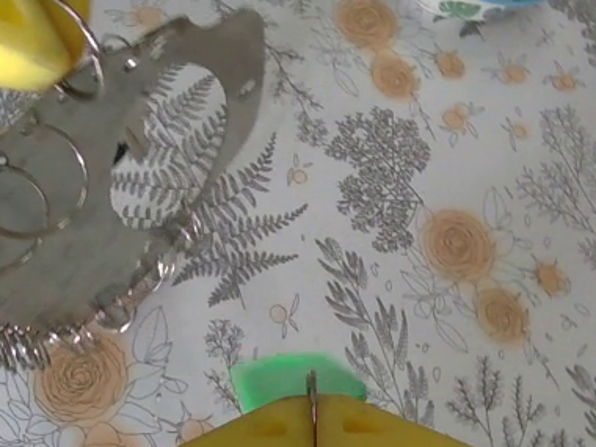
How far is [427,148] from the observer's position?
0.343 metres

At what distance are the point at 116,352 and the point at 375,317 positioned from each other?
12.1 centimetres

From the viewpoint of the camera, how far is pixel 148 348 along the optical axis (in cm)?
27.4

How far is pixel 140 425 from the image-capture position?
26.2cm

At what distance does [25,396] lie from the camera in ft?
0.843

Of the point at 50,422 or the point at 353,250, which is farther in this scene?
the point at 353,250

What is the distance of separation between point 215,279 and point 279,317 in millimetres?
35

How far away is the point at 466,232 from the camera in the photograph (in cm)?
32.8

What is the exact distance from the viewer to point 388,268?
0.312 meters

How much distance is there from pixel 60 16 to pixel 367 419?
8.2 centimetres

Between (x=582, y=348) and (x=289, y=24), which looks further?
(x=289, y=24)

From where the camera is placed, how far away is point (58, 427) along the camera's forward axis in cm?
25.6

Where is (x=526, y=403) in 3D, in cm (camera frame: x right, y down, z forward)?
(11.1, 8.8, 30.1)

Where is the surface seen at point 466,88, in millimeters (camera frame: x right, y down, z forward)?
(102, -82, 365)

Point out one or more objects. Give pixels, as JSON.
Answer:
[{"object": "keyring", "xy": [138, 187]}]

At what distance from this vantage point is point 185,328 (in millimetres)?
280

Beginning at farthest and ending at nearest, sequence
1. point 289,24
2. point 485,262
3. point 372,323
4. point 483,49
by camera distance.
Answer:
point 483,49
point 289,24
point 485,262
point 372,323
